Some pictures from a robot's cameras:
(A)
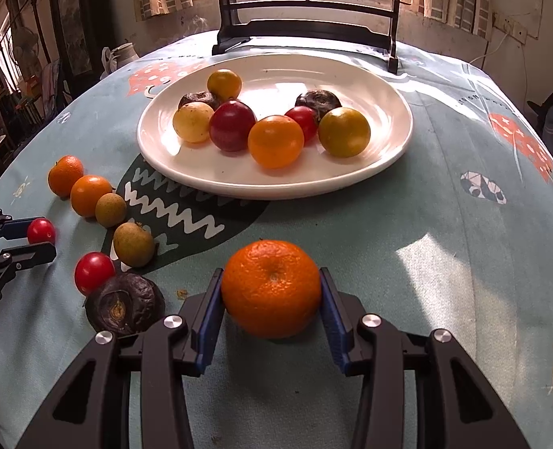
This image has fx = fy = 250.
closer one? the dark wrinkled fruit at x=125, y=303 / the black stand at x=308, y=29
The dark wrinkled fruit is in front.
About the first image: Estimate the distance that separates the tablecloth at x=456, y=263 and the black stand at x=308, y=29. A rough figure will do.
Close to 48 cm.
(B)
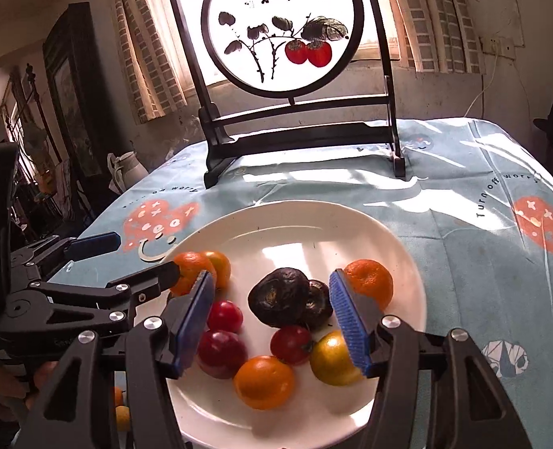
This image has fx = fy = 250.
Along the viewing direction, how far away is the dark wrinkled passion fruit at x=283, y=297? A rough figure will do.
Its depth is about 16 cm.
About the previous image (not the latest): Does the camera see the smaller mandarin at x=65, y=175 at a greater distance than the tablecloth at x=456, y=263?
Yep
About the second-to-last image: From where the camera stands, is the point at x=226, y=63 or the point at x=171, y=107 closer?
That's the point at x=171, y=107.
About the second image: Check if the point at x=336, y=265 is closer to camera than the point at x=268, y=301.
Nope
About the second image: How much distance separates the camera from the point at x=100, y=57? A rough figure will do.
I'd estimate 99 cm.
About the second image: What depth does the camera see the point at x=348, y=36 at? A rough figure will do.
I'd say 27 cm.
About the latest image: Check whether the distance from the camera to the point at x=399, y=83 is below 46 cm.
Nope
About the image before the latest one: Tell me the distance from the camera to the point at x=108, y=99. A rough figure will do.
Roughly 30 cm from the viewpoint.
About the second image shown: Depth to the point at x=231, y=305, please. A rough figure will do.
Maybe 19 cm.
